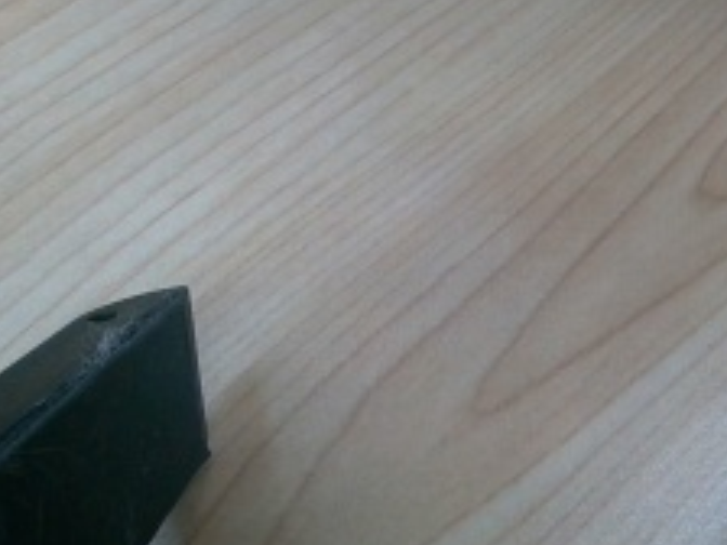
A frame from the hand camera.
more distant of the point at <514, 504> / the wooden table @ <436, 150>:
The wooden table @ <436, 150>
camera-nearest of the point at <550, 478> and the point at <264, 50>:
The point at <550, 478>
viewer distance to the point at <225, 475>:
9.8 centimeters
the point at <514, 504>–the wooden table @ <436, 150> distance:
5.8 centimeters
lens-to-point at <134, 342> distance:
7.8 centimeters
